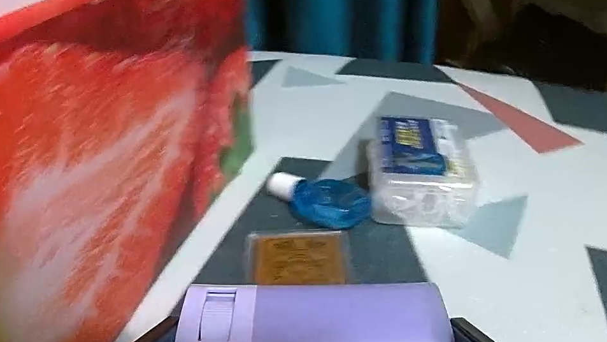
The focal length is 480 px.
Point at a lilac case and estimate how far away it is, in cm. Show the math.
Location: (241, 339)
Endpoints: (175, 339), (452, 336)
Apparent span = sqrt((452 - 175)^2 + (339 - 336)^2) = 277 px
True span ≈ 7.2 cm
Distance = focal length * true span / apparent span = 480 * 7.2 / 277 = 12.5 cm
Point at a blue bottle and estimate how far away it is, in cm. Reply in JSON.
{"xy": [330, 203], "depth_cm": 23.6}
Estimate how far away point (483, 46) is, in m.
0.904
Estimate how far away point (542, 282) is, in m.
0.206
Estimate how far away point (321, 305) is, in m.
0.127
